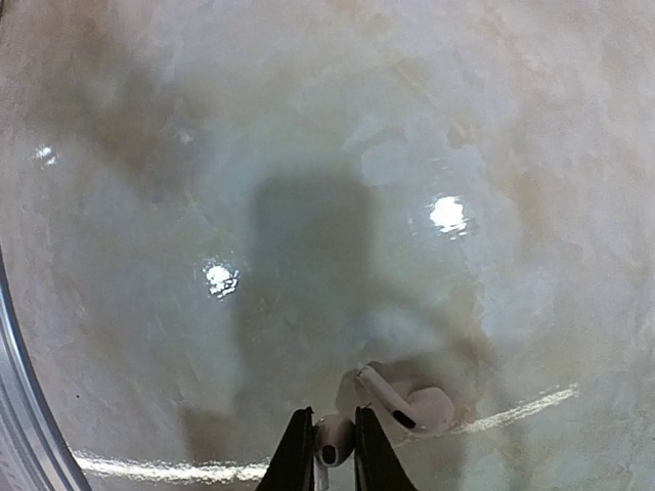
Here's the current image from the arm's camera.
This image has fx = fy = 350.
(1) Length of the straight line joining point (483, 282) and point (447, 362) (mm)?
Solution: Approximately 28 millimeters.
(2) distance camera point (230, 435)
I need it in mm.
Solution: Approximately 117 millimeters.
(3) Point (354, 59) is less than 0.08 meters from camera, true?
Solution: No.
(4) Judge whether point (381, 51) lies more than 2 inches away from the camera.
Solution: Yes.
